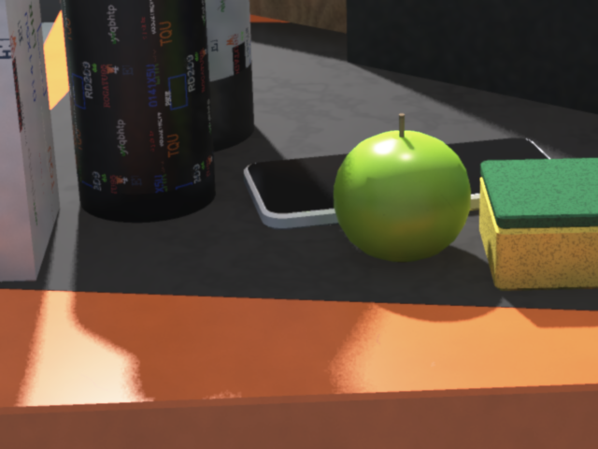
Q1. Identify whichever of the surface at x=545, y=91 and the surface at x=253, y=317 lies farther from the camera. Return JSON.
A1. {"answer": "surface at x=545, y=91"}

Q2. Please verify whether the lens is less than 580 mm from the surface at x=221, y=81. Return JSON.
A2. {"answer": false}

Q3. Depth estimate for the surface at x=353, y=212, please. Report lengths in mm. Return JSON.
A3. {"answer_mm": 616}

Q4. Estimate how far from the lens the surface at x=565, y=414 is. Report lengths in mm. Return JSON.
A4. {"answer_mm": 537}

Q5. Depth to the surface at x=14, y=337, please. Report lengths in mm. Return JSON.
A5. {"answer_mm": 583}

Q6. Is the surface at x=381, y=226 at less than 900 mm from the camera? Return JSON.
A6. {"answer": true}

